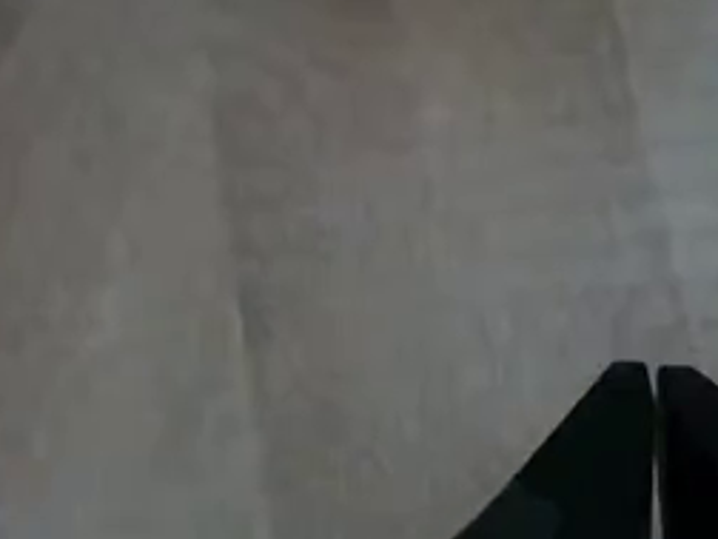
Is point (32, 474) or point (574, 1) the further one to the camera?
point (32, 474)

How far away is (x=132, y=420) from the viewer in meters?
0.202

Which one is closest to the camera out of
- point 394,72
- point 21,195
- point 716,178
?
point 716,178

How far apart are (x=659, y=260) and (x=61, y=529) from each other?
0.434 ft

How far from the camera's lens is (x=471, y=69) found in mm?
182

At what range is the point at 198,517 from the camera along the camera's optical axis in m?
0.193

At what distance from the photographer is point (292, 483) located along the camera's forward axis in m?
0.186

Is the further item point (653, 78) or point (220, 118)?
point (220, 118)

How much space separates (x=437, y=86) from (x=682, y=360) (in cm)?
7.2

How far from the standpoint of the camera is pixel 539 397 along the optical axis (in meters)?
0.169

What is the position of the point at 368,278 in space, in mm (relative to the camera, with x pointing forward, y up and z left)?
(186, -2, -3)

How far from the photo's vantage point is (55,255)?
0.215 metres

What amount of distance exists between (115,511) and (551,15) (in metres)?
0.132

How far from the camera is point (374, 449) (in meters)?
0.181

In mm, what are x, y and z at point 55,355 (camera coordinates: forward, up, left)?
(212, -18, 62)

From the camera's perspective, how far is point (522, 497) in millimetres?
70

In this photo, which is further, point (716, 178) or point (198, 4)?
point (198, 4)

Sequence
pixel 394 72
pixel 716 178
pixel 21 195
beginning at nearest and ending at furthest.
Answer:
pixel 716 178 < pixel 394 72 < pixel 21 195

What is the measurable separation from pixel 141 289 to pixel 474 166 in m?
0.075

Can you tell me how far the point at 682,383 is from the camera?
0.094m

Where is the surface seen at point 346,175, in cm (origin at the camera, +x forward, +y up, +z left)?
(19.0, 1.9, 0.2)

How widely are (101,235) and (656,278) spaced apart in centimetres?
11.8

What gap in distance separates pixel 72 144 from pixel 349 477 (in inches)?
3.79
